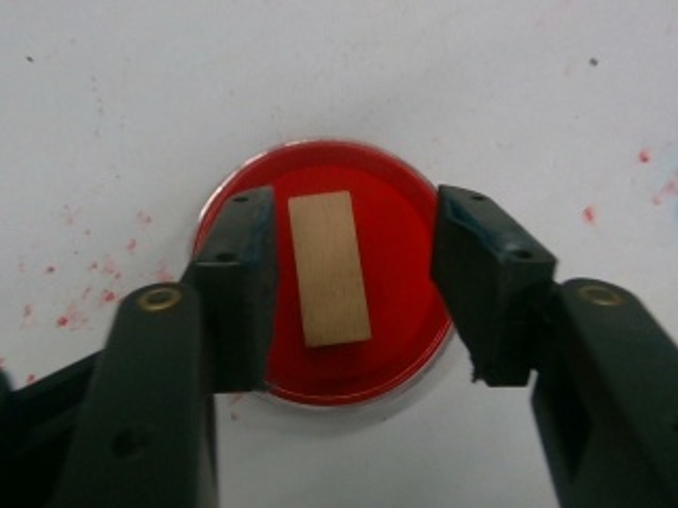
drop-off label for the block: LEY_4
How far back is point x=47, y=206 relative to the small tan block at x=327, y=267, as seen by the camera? Roughly 36 mm
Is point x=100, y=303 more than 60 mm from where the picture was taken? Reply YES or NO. YES
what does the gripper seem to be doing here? it looks like it's picking up a wooden block from a red dish, or placing it there.
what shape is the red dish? round, like a circle
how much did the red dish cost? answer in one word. unknown
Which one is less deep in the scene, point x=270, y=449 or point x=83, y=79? Point x=270, y=449
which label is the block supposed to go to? the block should go to LEY_4.
